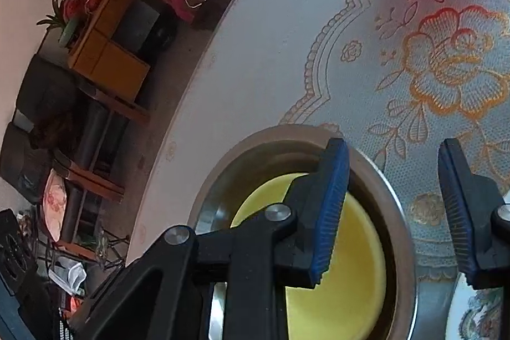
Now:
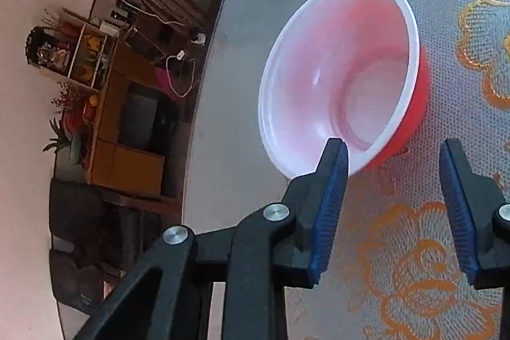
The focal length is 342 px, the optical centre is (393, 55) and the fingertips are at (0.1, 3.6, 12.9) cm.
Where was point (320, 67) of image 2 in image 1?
out of view
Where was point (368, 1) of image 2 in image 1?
out of view
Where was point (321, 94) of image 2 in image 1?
out of view
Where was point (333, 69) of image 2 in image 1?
out of view
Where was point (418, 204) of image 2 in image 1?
[462, 7]
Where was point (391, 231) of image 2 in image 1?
[435, 24]
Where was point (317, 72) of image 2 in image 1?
out of view
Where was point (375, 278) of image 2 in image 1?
[412, 58]
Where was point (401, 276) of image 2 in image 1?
[436, 55]
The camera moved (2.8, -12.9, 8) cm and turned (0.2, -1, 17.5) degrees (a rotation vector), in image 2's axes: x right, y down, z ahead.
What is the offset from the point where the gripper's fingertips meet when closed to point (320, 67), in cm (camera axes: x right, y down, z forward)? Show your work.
In image 1: out of view, so can't triangulate
Depth by eye ≈ 20.9 cm
Right of the camera = (x − centre x) × depth ÷ focal length = (320 − 393) × 20.9 ÷ 342 = -4.5 cm
Down from the camera = (y − centre y) × depth ÷ focal length = (67 − 55) × 20.9 ÷ 342 = 0.7 cm
From the fingertips = (right, down, depth) − fingertips = (-4.5, 0.7, 20.9) − (0.1, 3.6, 12.9) = (-4.6, -2.9, 8.0) cm
Between the fingers? no
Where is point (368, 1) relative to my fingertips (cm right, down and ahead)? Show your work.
In image 1: out of view, so can't triangulate
Depth by eye ≈ 18.0 cm
Right of the camera = (x − centre x) × depth ÷ focal length = (368 − 393) × 18.0 ÷ 342 = -1.3 cm
Down from the camera = (y − centre y) × depth ÷ focal length = (1 − 55) × 18.0 ÷ 342 = -2.8 cm
From the fingertips = (right, down, depth) − fingertips = (-1.3, -2.8, 18.0) − (0.1, 3.6, 12.9) = (-1.4, -6.4, 5.1) cm
Between the fingers? no
